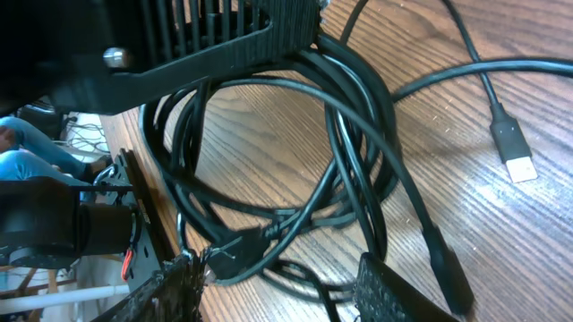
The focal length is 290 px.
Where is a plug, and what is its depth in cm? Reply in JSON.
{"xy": [514, 150], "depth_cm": 17.7}
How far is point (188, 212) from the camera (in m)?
0.143
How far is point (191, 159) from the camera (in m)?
0.137
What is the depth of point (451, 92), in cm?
20.7
